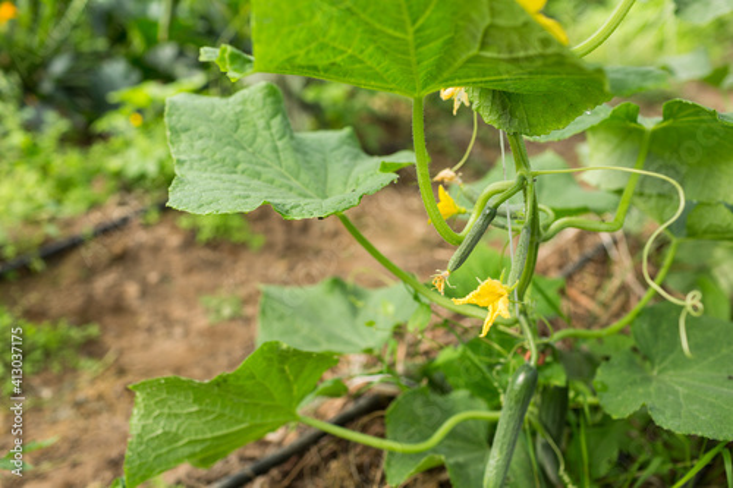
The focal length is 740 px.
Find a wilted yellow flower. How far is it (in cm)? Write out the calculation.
Position in the image: (488, 301)
Opposite edges: (481, 283), (496, 318)
Apparent size = sqrt((496 - 481)^2 + (318 - 283)^2) = 38 px
True size ≈ 2.2 cm
Distance from the camera = focal length * true size / apparent size = 740 * 2.2 / 38 = 42.8 cm
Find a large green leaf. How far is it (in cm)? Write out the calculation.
Position in the image: (263, 157)
Opposite edges: (169, 139), (392, 180)
Apparent size = sqrt((392 - 169)^2 + (180 - 139)^2) = 227 px
True size ≈ 16.8 cm
Distance from the camera = focal length * true size / apparent size = 740 * 16.8 / 227 = 54.8 cm
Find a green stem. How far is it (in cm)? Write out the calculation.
Position in the image: (534, 239)
Opposite edges: (519, 134), (534, 365)
Apparent size = sqrt((534 - 519)^2 + (365 - 134)^2) = 231 px
True size ≈ 14.2 cm
Distance from the camera = focal length * true size / apparent size = 740 * 14.2 / 231 = 45.5 cm
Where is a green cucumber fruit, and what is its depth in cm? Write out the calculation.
Position in the image: (472, 238)
Opposite edges: (449, 271), (493, 207)
Apparent size = sqrt((493 - 449)^2 + (271 - 207)^2) = 78 px
True size ≈ 4.6 cm
Distance from the camera = focal length * true size / apparent size = 740 * 4.6 / 78 = 43.6 cm
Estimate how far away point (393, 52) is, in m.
0.403
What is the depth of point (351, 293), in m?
0.729
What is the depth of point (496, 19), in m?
0.361
